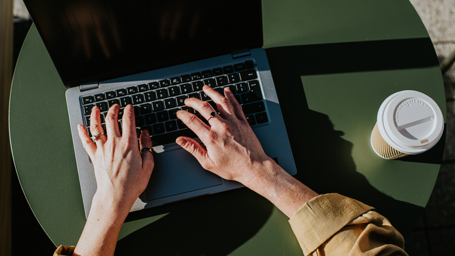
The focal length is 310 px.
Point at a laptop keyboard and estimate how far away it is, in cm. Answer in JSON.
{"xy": [174, 95], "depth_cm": 49.1}
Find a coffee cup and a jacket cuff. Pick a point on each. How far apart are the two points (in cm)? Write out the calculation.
Coffee cup: at (406, 125), depth ≈ 40.1 cm
Jacket cuff: at (323, 218), depth ≈ 41.7 cm
Gap in the image plane ≈ 16.0 cm
Depth gap = 41.7 - 40.1 = 1.6 cm
Straight-line distance = √(gap in the image plane² + depth gap²) = √(16.0² + 1.6²) = 16.1 cm
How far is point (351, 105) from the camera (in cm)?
49.9
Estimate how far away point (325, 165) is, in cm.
47.8
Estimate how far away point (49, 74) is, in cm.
53.4
